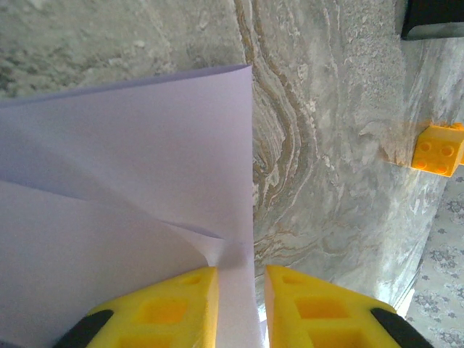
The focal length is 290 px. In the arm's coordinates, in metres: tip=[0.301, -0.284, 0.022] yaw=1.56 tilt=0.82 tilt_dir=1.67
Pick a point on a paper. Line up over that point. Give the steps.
Paper: at (160, 150)
Spot straight below the gripper: (226, 272)
Error right in the image ≈ -0.021 m
Error up in the image ≈ 0.048 m
Image right, in the arm's axes = (cos(yaw), sin(yaw)) = (cos(1.56), sin(1.56)) = (0.011, 1.000)
Image up, in the arm's axes = (-sin(yaw), cos(yaw)) = (-1.000, 0.011)
Move = error right × image right + error up × image up = -0.021 × (0.011, 1.000) + 0.048 × (-1.000, 0.011) = (-0.048, -0.020) m
Target = tip + move = (0.301, -0.284) + (-0.048, -0.020) = (0.253, -0.304) m
Length of the move = √((-0.048)² + (-0.020)²) = 0.052 m
Lined up before the move (within 0.02 m)? 0.052 ≥ 0.02, so no
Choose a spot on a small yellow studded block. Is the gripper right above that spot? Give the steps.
Small yellow studded block: at (438, 152)
Spot straight below the gripper: (226, 272)
Error right in the image ≈ 0.235 m
Error up in the image ≈ -0.004 m
Image right, in the arm's axes = (cos(yaw), sin(yaw)) = (cos(1.56), sin(1.56)) = (0.011, 1.000)
Image up, in the arm's axes = (-sin(yaw), cos(yaw)) = (-1.000, 0.011)
Move = error right × image right + error up × image up = 0.235 × (0.011, 1.000) + (-0.004) × (-1.000, 0.011) = (0.007, 0.235) m
Target = tip + move = (0.301, -0.284) + (0.007, 0.235) = (0.308, -0.049) m
Length of the move = √(0.007² + 0.235²) = 0.235 m
Lined up (within 0.02 m)? 0.235 ≥ 0.02, so no
